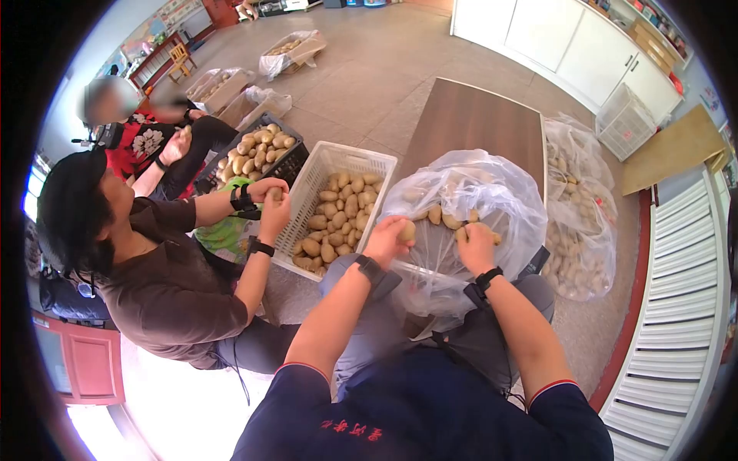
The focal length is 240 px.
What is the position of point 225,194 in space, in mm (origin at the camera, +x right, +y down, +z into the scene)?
(-450, -133, 544)

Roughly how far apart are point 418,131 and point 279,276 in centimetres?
82.4

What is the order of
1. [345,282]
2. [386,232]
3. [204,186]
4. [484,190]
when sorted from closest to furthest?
[345,282] < [386,232] < [484,190] < [204,186]

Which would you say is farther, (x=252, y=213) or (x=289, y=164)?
(x=289, y=164)

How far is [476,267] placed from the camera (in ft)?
1.647

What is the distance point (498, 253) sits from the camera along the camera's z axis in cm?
62.7

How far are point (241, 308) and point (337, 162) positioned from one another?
65.7 cm

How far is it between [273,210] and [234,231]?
0.219 metres

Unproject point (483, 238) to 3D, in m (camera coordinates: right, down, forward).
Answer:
(0.234, -0.008, 0.538)

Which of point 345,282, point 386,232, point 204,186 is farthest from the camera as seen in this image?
point 204,186

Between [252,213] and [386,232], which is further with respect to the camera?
[252,213]

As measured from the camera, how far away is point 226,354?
50.0 centimetres

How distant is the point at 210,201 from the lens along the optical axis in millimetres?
527

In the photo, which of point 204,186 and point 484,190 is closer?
point 484,190

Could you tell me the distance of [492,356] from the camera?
1.502ft

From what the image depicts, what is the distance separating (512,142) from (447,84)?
425mm

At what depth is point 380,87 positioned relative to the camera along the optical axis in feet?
4.046

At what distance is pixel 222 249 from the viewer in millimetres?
624

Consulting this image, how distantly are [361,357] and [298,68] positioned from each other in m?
1.890

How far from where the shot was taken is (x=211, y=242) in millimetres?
591

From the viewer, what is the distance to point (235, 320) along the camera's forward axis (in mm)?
407

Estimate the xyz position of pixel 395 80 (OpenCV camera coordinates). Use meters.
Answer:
(0.057, -1.036, 1.259)

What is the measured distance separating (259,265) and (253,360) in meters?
0.233
